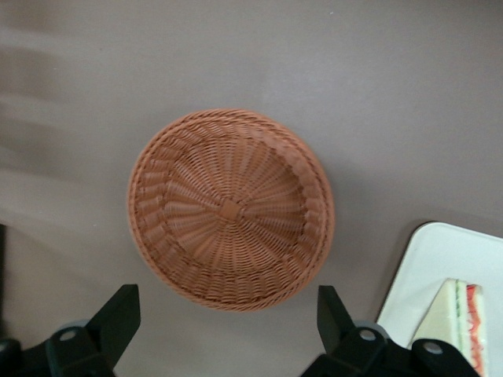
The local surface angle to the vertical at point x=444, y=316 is 3°.
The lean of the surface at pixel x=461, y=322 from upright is 39°.
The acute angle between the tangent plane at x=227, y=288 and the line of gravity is 34°.
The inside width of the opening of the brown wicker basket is 0.274 m.
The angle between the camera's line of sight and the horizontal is 75°.
